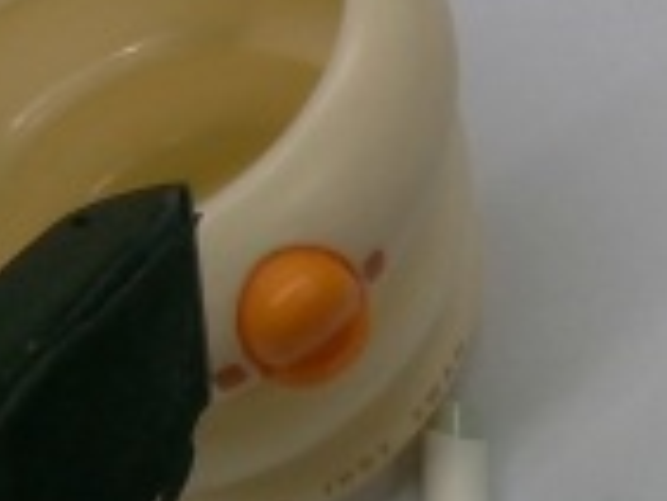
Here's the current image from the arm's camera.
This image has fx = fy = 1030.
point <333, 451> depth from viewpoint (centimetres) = 18
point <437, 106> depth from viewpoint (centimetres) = 14
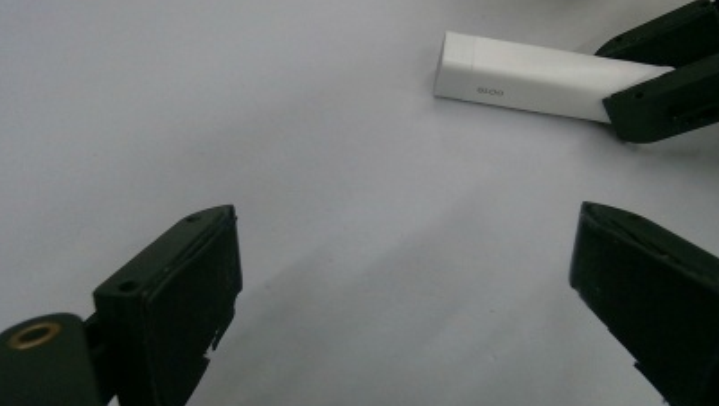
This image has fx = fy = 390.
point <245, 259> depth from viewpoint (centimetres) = 13
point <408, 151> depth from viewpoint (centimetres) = 15
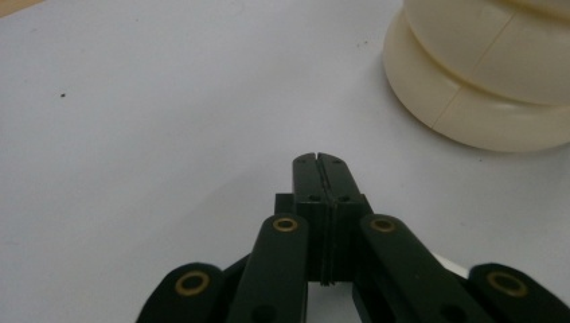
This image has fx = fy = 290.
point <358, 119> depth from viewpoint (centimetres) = 15
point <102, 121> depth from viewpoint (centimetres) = 15
